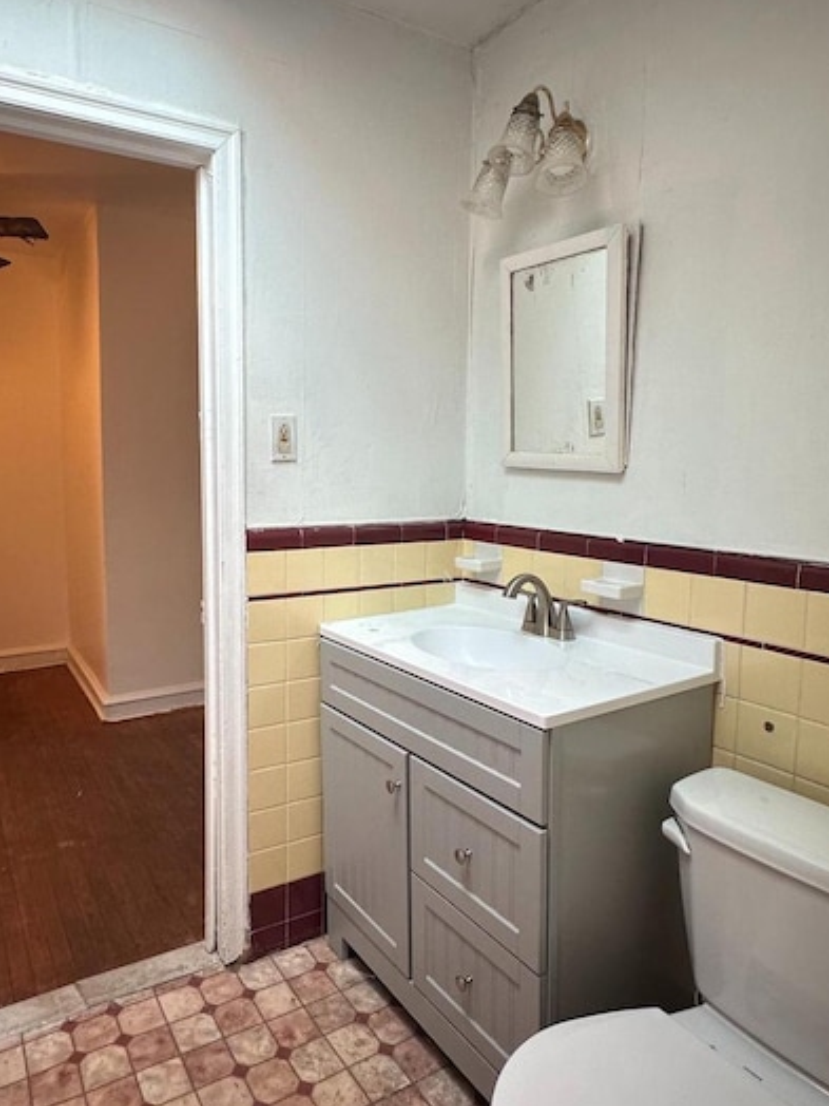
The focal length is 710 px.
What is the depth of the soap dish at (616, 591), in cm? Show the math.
Endpoints: (580, 588), (643, 597)
True size: about 14.1 cm
Size in the image = sqrt((643 - 580)^2 + (597 - 588)^2) = 64 px
Distance from the camera = focal length * true size / size in the image = 710 * 14.1 / 64 = 156.4 cm
